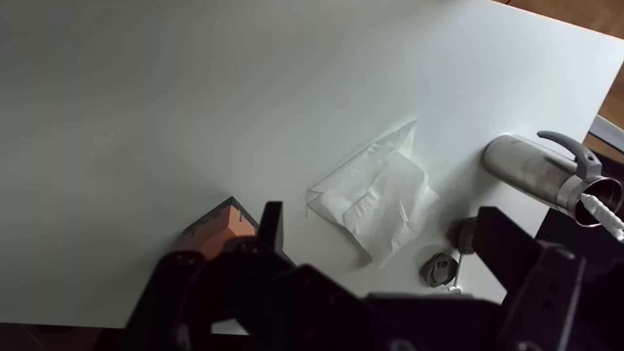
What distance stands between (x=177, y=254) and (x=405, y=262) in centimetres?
78.7

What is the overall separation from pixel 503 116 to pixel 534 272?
718mm

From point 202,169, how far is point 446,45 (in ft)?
1.643

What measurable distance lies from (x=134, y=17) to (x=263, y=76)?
0.700 ft

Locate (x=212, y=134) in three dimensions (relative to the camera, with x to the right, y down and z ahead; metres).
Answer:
(-0.182, -0.078, 0.643)

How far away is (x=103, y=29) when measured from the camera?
553 mm

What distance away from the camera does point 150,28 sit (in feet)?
1.846

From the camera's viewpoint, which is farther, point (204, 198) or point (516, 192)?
point (516, 192)

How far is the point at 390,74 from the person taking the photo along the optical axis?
2.138 feet

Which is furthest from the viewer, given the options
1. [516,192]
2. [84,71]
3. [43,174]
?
[516,192]

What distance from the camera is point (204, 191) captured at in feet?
2.244

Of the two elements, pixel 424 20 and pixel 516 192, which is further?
pixel 516 192

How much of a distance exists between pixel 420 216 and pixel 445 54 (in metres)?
0.323

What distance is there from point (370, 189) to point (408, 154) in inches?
4.10

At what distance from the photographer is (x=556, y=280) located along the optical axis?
95mm

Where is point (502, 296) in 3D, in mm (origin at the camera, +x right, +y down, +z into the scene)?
(488, 307, 927)

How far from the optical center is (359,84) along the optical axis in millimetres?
649

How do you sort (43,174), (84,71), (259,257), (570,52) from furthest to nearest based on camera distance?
(570,52)
(43,174)
(84,71)
(259,257)

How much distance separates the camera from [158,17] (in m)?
0.559

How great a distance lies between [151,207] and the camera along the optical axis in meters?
0.680

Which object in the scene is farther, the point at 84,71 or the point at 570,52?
the point at 570,52

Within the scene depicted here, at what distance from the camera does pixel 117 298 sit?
74.5 cm

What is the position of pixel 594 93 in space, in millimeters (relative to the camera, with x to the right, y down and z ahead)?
(576, -173, 734)
